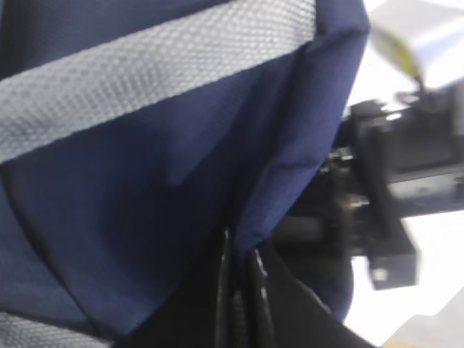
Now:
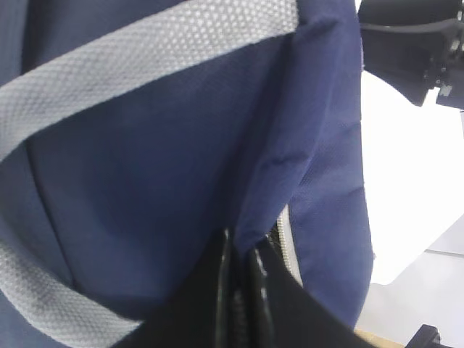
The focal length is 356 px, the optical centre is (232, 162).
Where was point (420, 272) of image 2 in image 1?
out of view
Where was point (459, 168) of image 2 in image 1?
out of view
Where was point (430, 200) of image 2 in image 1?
out of view
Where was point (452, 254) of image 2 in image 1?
out of view
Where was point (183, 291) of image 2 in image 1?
on the gripper
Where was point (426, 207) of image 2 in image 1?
out of view
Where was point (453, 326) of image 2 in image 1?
out of view
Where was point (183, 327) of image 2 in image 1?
on the gripper
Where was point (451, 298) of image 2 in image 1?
out of view
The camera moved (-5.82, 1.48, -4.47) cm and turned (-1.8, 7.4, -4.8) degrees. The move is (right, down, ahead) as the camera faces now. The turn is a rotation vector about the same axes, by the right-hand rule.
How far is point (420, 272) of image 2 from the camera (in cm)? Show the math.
In image 1: out of view, so can't triangulate
Depth by eye ≈ 94.9 cm
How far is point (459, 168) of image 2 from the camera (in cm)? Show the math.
In image 1: out of view, so can't triangulate
Depth by eye ≈ 75.5 cm
